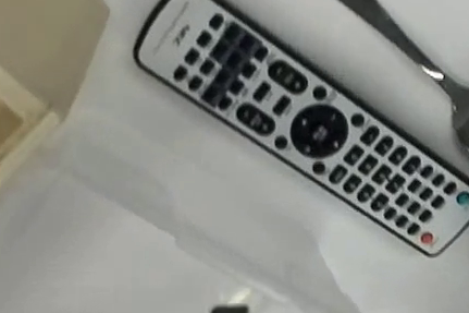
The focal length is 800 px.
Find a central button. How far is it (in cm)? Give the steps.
Pixel: (318, 125)
Edge pixels: (291, 131), (348, 131)
Apparent span = 348 - 291 = 57 px
Physical span: about 3.1 cm
Depth = focal length * physical span / apparent span = 800 * 3.1 / 57 = 43.5 cm
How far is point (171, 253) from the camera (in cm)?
46.4
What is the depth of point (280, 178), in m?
0.453
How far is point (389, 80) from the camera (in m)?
0.430
